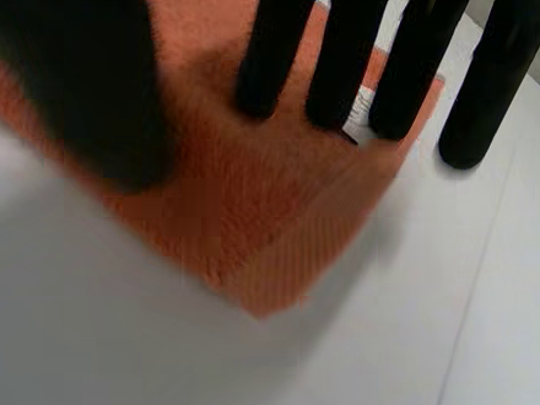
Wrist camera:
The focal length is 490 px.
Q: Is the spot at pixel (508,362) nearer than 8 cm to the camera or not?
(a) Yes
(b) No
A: b
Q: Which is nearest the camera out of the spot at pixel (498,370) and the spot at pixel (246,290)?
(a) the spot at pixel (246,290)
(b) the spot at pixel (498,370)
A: a
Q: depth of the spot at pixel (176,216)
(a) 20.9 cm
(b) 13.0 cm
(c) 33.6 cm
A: b
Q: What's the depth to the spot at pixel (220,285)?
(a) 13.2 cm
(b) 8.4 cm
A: a
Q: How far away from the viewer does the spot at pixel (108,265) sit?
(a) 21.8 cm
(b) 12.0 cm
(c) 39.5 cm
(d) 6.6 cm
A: b
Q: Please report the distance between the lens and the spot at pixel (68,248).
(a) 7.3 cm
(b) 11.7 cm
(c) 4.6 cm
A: b
